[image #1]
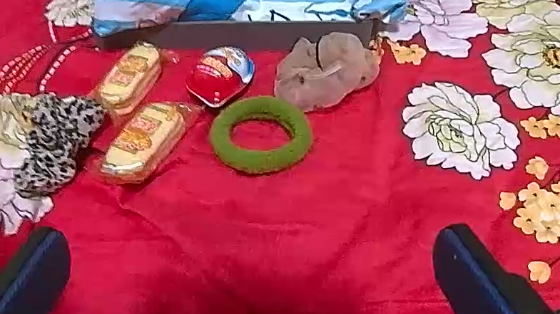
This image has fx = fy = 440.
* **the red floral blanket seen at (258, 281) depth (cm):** 27.2
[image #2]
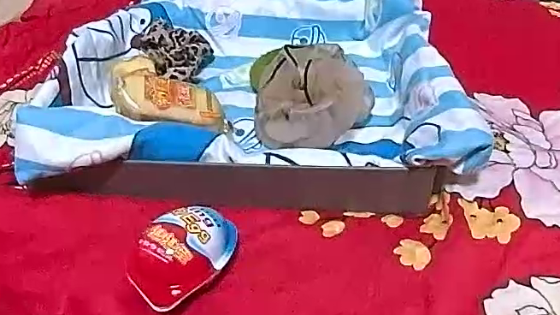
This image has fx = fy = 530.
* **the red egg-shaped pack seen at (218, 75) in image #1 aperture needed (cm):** 6.3
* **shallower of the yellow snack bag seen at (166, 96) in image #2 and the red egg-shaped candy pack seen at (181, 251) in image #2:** red egg-shaped candy pack
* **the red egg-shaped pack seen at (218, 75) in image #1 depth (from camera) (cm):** 38.8
